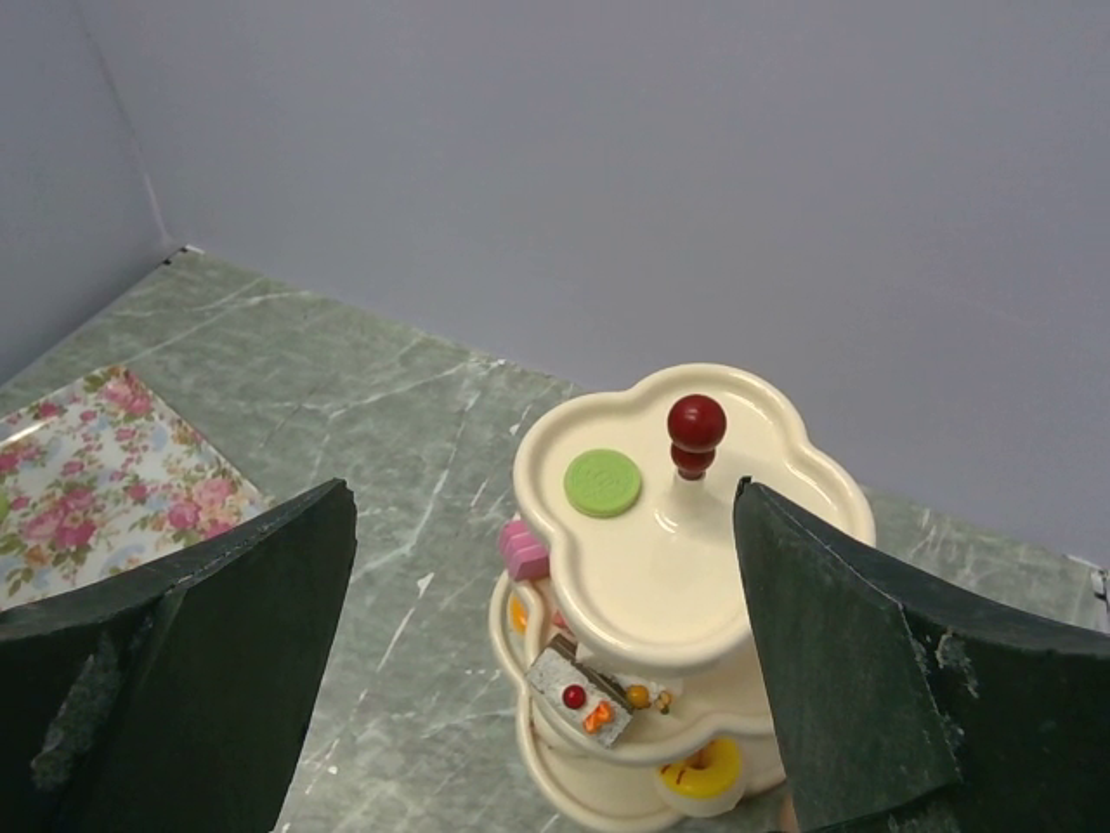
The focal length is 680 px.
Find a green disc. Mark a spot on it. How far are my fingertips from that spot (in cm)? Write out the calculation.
Where the fingertips would meet: pixel (542, 497), depth ≈ 14.9 cm
Green disc: pixel (602, 481), depth ≈ 39.7 cm
Ahead = object depth - fingertip depth = 39.7 - 14.9 = 24.8 cm
Right of the fingertips ≈ 2.6 cm
Down from the fingertips ≈ 2.1 cm
Straight-line distance = sqrt(ahead^2 + right^2 + down^2) = sqrt(24.8^2 + 2.6^2 + 2.1^2) = 25.0 cm
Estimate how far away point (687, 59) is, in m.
0.514
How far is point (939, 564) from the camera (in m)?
0.669
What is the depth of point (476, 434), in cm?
72.1
